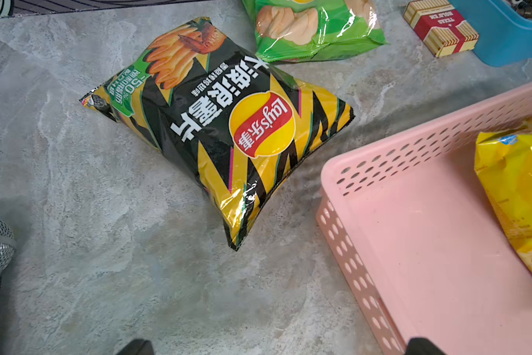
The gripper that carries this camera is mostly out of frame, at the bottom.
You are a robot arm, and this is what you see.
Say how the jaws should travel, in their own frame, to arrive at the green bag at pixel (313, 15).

right by 3.8 cm, up by 13.0 cm and forward by 28.4 cm

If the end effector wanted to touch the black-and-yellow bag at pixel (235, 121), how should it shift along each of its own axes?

left by 3.7 cm, up by 4.5 cm and forward by 16.4 cm

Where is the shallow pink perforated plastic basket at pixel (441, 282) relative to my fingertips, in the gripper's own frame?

right by 15.3 cm, down by 8.6 cm and forward by 12.6 cm

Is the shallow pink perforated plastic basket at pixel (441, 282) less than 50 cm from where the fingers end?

yes

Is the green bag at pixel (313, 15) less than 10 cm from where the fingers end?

no

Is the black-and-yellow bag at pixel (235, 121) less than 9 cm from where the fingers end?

no

